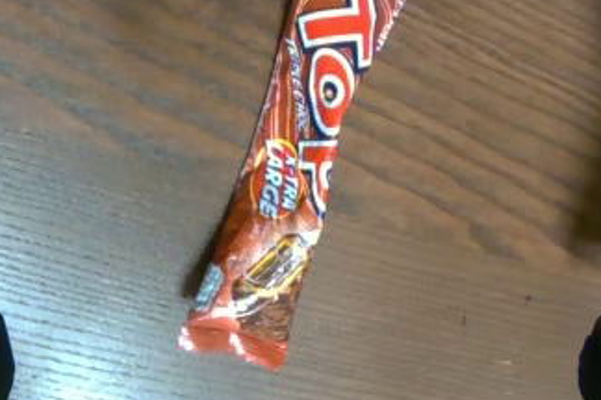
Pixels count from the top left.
What is the separation between the fingertips and the orange packet at column 347, row 2? Roughly is fine.
Answer:
15 cm.
